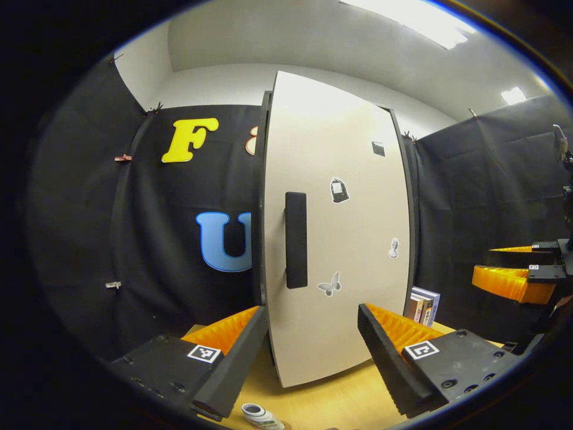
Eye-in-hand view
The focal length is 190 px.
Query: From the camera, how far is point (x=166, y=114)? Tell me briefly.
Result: The depth is 86.2 cm.
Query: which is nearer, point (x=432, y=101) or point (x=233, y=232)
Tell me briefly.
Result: Point (x=233, y=232) is the nearer one.
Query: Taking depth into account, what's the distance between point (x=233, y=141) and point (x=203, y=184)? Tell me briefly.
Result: It comes to 28.9 cm.
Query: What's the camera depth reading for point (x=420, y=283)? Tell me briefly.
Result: Approximately 98.2 cm.
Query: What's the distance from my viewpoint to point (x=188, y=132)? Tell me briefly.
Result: Its depth is about 86.2 cm.
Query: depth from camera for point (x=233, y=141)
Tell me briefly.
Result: Depth: 88.7 cm.
